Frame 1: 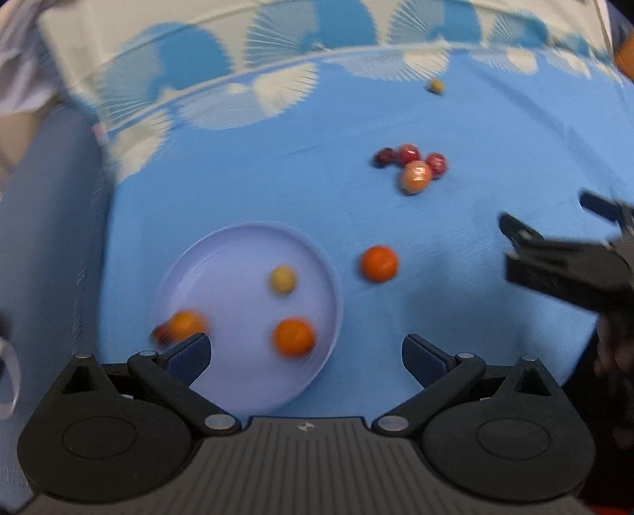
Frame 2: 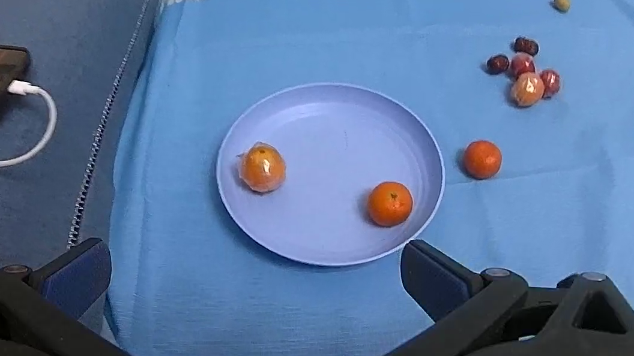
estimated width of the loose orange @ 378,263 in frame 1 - 0.038 m
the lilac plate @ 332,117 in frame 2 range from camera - 0.439 m
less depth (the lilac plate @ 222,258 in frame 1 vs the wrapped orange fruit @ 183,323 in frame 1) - the wrapped orange fruit
